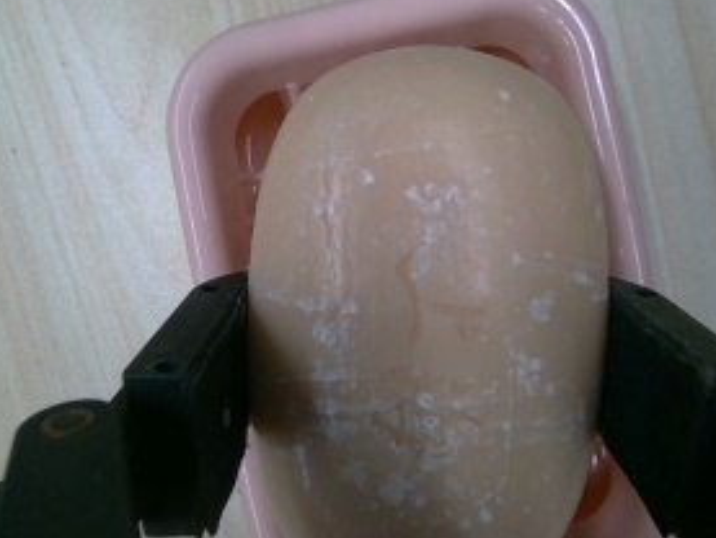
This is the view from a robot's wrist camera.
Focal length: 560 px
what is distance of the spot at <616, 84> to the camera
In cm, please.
13.4

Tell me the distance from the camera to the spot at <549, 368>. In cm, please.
7.3

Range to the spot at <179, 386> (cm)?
6.3

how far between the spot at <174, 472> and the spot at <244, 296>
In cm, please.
2.7

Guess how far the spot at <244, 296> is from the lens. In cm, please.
8.4

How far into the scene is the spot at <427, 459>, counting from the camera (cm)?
7.2

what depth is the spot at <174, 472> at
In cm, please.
6.6

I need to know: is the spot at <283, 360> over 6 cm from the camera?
yes

